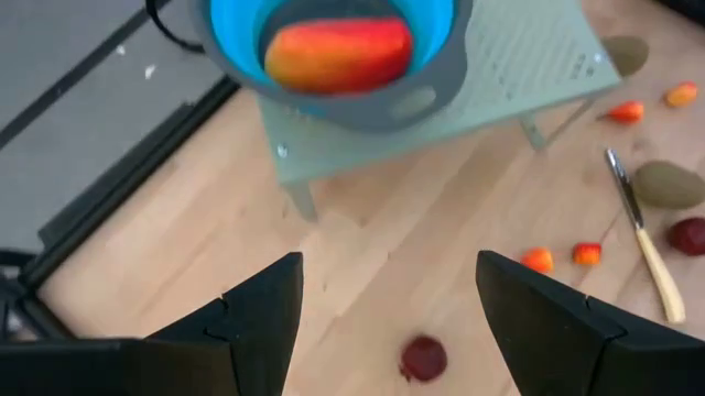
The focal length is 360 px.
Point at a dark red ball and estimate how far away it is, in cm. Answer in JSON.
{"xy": [424, 358], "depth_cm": 36.9}
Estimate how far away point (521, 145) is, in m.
0.475
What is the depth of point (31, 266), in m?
0.422
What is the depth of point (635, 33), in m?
0.521
